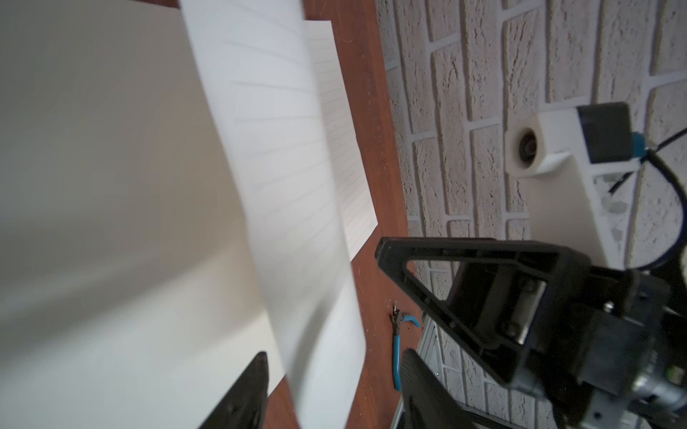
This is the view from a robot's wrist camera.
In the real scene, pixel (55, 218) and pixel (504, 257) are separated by 20.1 centimeters, point to point.
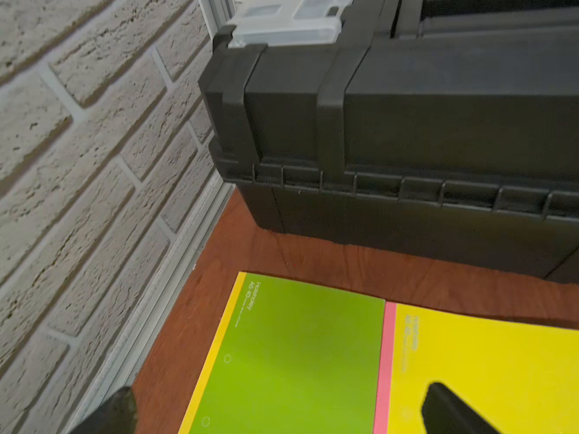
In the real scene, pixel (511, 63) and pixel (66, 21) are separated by 33.6 centimeters, point to point.
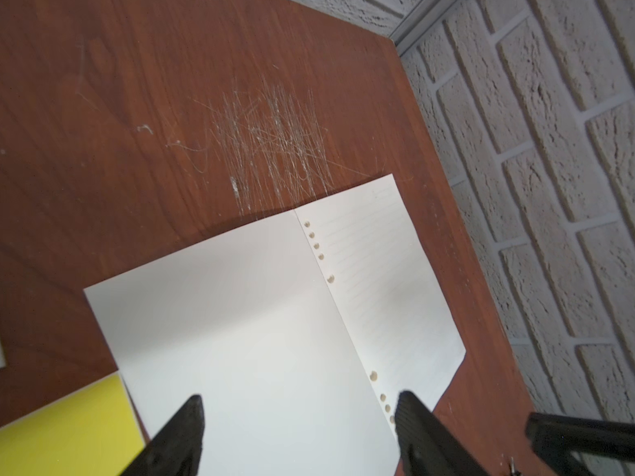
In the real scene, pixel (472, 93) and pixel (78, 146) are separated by 49.8 centimeters, point to point.
